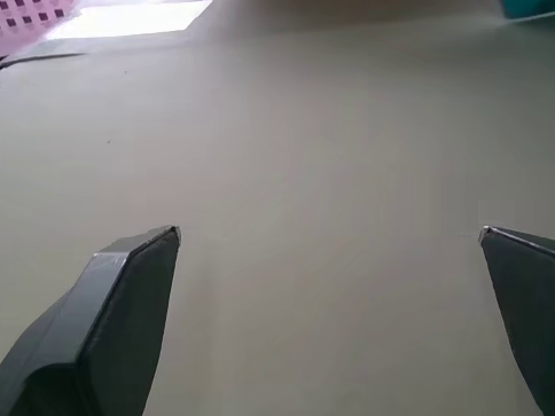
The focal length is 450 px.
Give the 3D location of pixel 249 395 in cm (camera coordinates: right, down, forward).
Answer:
(-0.7, 4.4, 10.3)

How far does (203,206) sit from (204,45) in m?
0.175

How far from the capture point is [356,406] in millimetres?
98

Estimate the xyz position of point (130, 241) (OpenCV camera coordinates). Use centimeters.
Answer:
(-2.8, 0.6, 8.7)

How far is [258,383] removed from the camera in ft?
0.347

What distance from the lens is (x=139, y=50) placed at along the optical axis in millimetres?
314

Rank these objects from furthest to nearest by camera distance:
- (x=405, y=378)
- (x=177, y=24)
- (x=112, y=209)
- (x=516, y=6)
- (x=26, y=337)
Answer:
(x=177, y=24), (x=516, y=6), (x=112, y=209), (x=405, y=378), (x=26, y=337)

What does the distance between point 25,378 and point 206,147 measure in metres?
0.147

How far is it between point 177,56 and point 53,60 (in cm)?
10.5

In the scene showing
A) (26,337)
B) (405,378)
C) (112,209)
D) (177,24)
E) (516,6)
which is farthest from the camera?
(177,24)

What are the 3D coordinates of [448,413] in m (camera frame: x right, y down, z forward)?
(0.036, 0.043, 0.091)

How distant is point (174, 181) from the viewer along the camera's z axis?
0.591 ft

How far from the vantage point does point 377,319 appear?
4.49 inches

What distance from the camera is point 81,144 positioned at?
8.64 inches

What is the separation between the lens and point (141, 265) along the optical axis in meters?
0.081

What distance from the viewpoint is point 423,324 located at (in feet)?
0.359

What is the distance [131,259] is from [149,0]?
39.6 centimetres

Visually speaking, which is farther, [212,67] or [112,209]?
[212,67]

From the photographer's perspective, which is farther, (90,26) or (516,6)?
(90,26)

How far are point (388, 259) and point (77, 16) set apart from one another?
0.397 meters

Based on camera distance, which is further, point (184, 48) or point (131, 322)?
point (184, 48)

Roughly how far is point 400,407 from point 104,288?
0.219 ft

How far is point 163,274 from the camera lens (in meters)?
0.096
